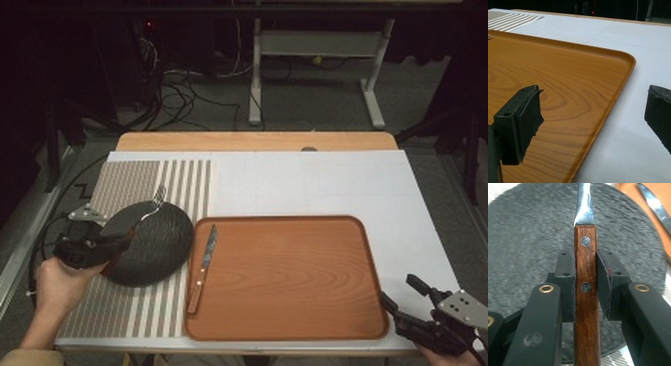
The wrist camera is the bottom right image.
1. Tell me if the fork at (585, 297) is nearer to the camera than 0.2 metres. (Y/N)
Y
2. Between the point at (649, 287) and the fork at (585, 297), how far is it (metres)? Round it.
Roughly 0.04 metres.
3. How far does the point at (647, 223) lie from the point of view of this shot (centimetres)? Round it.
22 centimetres.
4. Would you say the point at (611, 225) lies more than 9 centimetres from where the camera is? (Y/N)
Y
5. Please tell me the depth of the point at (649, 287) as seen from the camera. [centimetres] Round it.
About 8 centimetres from the camera.
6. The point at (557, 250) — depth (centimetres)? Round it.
I'd estimate 19 centimetres.
